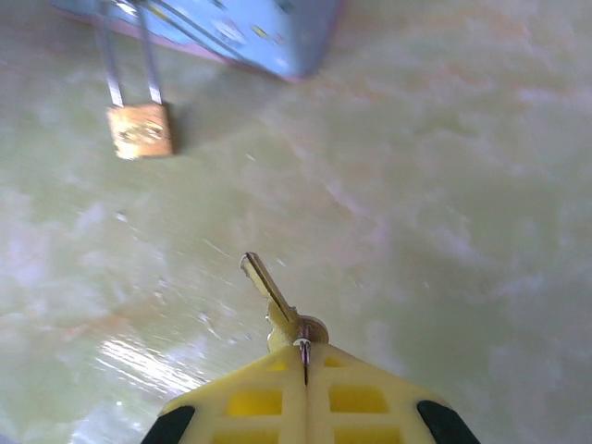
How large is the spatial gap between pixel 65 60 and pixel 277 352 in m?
0.220

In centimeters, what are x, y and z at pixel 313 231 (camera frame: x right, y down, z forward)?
(0.7, 0.4, 17.0)

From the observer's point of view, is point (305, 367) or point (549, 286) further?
point (549, 286)

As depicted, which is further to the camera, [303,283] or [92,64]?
[92,64]

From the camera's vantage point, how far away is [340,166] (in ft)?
0.570

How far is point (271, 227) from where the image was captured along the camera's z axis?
0.173 meters

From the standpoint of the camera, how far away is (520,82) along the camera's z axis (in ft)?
0.555

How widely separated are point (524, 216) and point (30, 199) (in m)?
0.250

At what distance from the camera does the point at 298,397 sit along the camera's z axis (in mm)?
66

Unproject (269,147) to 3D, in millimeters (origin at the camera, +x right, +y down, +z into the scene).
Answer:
(-15, -38, 181)

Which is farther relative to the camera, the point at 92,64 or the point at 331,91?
the point at 92,64

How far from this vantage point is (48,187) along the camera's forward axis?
194mm

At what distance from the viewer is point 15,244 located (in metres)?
0.191

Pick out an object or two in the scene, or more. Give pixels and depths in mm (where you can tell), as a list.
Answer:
- cartoon tin (232,22): 152 mm
- key (270,298)
- table (444,185): 165 mm
- padlock (140,129): 172 mm

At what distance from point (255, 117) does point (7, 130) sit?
0.147m

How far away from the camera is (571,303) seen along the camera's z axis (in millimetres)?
149

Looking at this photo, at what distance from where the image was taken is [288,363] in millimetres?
80

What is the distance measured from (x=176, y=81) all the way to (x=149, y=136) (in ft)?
0.137
